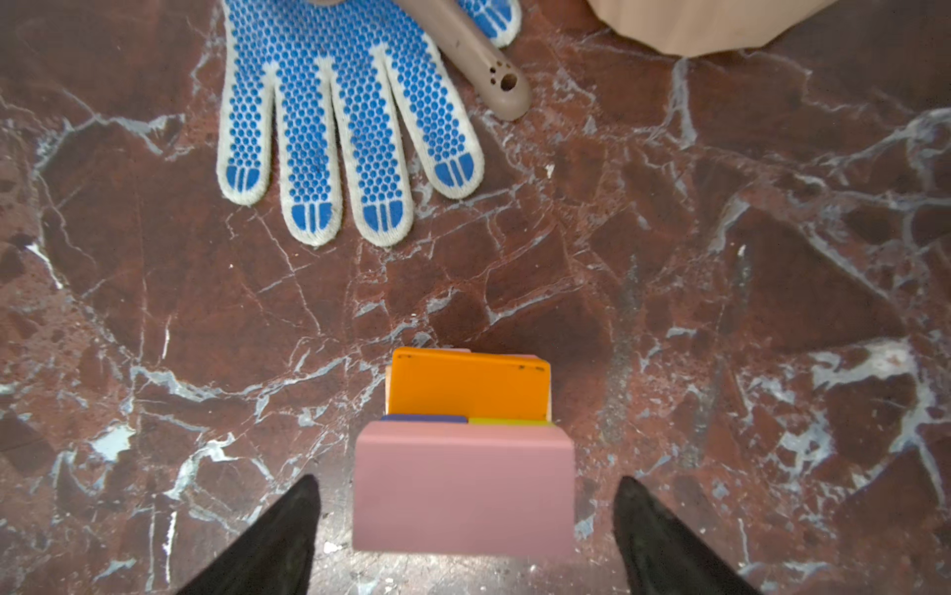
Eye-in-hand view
Input: Shift needed to aim at the blue-dotted work glove at (342, 58), excluding any forward motion (millimeters)?
Output: left by 57; up by 113
Input: From the tips of the fingers, how far forward along the approach axis is the blue-dotted work glove at (342, 58) (millimeters)?
Output: 138
Input: Quick check: the orange block at (441, 383) or the pink block at (457, 488), which is closer to the claw?
Output: pink block
